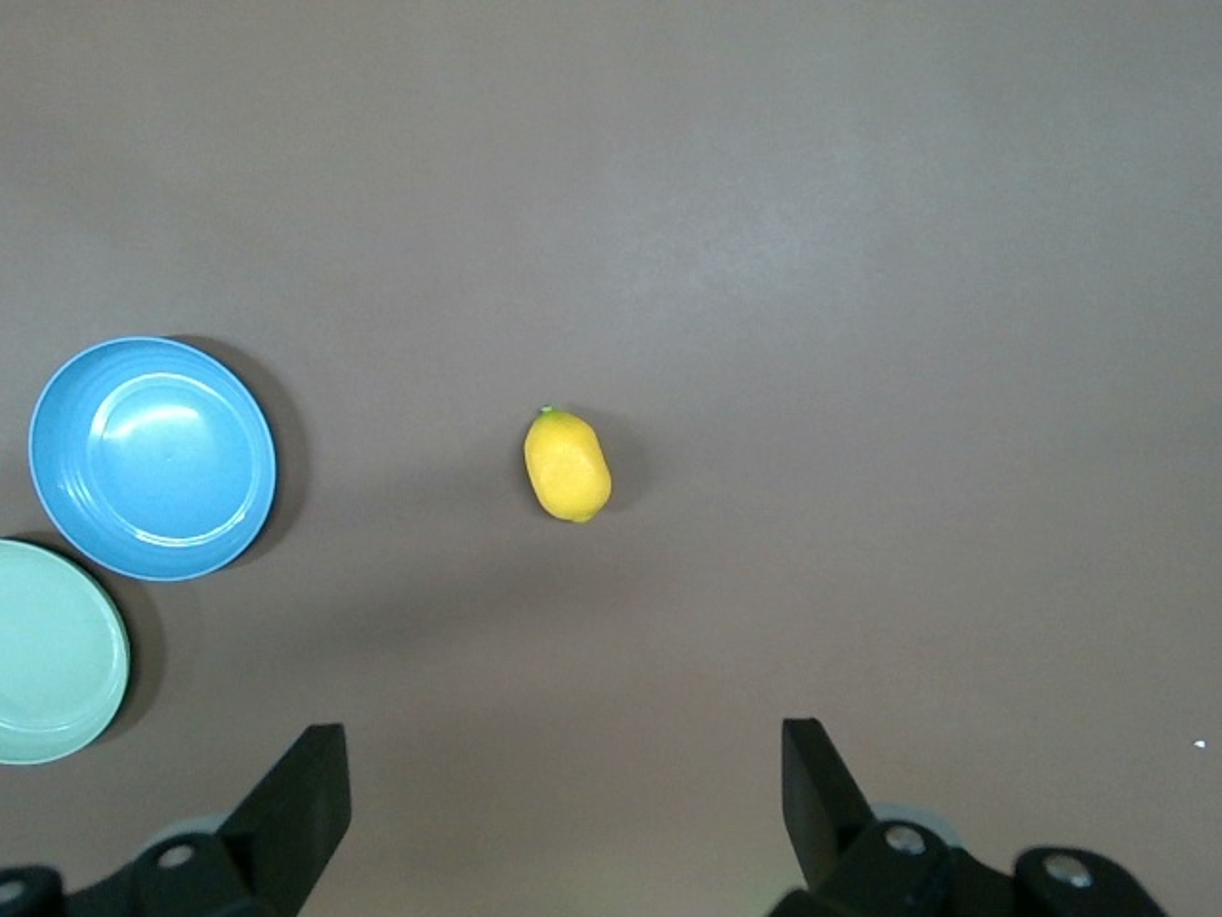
To bring the blue plate near <149, 440> to the middle of the view, should the image content be dragged right or left?
right

A crop window starts centred on the image; to move it farther from the mint-green plate near <65, 660>, should it slide left or right?
right

Suppose the planner mirrors the frame horizontally. Which side, right or left, holds the mint-green plate near <65, 660>?
right

